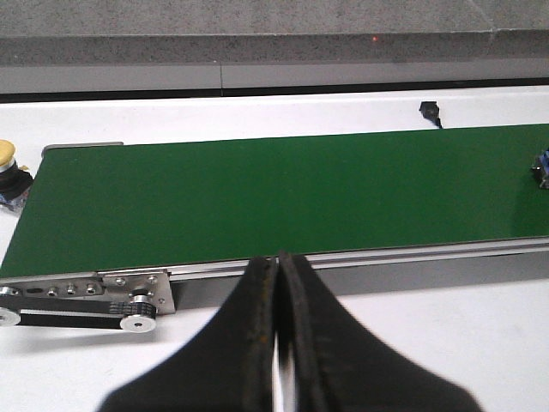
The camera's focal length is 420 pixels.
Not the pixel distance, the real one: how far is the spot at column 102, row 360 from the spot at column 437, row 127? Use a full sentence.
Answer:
The 3D distance between the spot at column 102, row 360 and the spot at column 437, row 127 comes to 48.4 centimetres.
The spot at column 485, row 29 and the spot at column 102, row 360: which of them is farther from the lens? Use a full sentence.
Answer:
Given the spot at column 485, row 29 and the spot at column 102, row 360, the farther one from the lens is the spot at column 485, row 29.
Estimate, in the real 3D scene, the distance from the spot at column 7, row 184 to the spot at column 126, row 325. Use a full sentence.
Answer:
As the crow flies, the spot at column 7, row 184 to the spot at column 126, row 325 is 21.1 centimetres.
